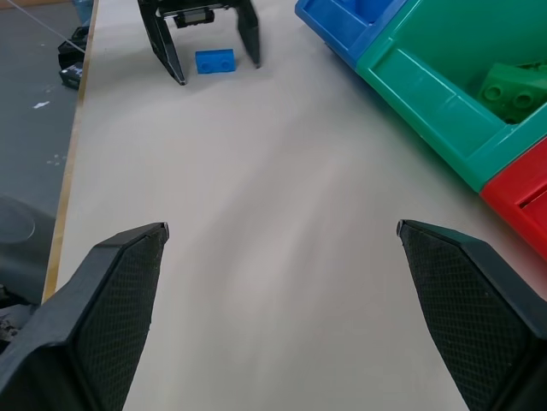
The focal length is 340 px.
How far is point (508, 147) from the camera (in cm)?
14.8
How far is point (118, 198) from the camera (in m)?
0.193
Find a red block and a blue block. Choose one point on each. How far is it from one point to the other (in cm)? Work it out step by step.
Red block: at (515, 193), depth: about 14.0 cm
Blue block: at (211, 60), depth: about 27.6 cm
Offset across the image: about 18.8 cm
Depth offset = 27.6 - 14.0 = 13.6 cm
Distance = sqrt(offset across the image^2 + depth offset^2) = sqrt(18.8^2 + 13.6^2) = 23.2 cm
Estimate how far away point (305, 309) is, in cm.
14.5
